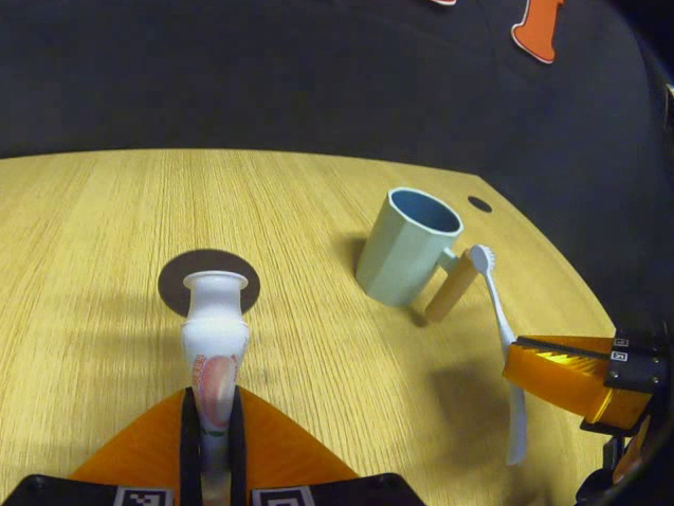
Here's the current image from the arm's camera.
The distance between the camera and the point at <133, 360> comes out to 236 mm.
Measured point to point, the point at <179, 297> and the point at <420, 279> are 253 mm apart.
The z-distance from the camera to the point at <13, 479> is 104 mm.
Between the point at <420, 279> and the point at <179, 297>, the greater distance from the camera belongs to the point at <420, 279>.
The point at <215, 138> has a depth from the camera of 523 mm.
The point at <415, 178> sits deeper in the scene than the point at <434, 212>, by 320 mm.
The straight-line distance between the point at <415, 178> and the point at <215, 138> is 409 mm.
